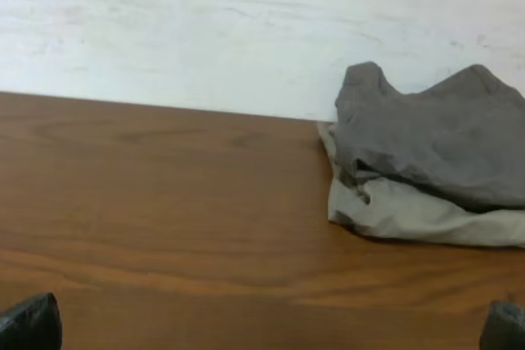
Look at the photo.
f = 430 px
Question: Is the khaki-grey garment at (382,208) right of the gripper or left of it? Tell me briefly.
Answer: Right, as far as I can tell.

Question: Relative to the gripper, how far over to the left or right is the grey cloth at (458,139)? (in centimeters) Tell me briefly.
Answer: 19.2 cm to the right, more or less.

Question: How far forward of the tool tip is the khaki-grey garment at (382,208), along the tool axis? (in centimeters) Tell me briefly.
Answer: 24.6 cm.

Question: From the fingertips, how far forward (along the gripper axis) is the grey cloth at (458,139)? (in centimeters) Tell me briefly.
Answer: Roughly 35.0 cm.

